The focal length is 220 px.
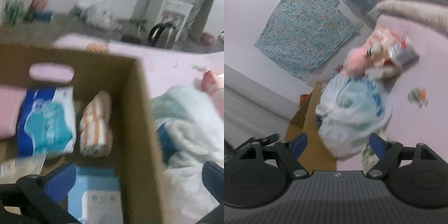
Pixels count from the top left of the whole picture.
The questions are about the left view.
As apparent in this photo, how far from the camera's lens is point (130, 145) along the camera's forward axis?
0.980 ft

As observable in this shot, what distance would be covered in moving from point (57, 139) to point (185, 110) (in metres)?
0.187

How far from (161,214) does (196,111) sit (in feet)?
0.560

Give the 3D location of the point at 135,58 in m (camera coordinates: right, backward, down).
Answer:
(0.037, -0.358, -0.087)

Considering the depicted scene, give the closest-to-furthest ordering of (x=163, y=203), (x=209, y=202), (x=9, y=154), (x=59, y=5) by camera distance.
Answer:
(x=163, y=203) < (x=209, y=202) < (x=9, y=154) < (x=59, y=5)

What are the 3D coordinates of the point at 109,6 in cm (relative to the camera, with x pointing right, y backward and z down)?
(-4.2, -175.0, -88.6)

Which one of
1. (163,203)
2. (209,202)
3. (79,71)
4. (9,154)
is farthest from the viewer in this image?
(79,71)

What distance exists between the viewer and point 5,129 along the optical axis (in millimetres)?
321

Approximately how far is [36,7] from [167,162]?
176.9 centimetres

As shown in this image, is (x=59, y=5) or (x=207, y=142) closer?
(x=207, y=142)

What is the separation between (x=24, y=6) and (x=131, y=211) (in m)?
1.840

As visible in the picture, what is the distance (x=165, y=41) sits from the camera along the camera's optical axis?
154.1cm

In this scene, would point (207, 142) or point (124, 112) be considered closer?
point (207, 142)

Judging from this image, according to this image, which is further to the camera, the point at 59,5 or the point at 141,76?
the point at 59,5

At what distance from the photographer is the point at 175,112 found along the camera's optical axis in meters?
0.313

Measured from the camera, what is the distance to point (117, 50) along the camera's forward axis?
23.29 inches

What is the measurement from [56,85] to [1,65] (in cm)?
11.0

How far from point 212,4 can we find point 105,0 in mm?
904

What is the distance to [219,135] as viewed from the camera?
28.8 cm

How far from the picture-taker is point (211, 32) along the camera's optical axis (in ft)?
6.292

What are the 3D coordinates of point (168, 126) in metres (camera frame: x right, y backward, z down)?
(0.075, -0.292, 0.020)

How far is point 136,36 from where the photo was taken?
1.677 m

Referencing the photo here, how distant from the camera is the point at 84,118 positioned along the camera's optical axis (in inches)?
13.79
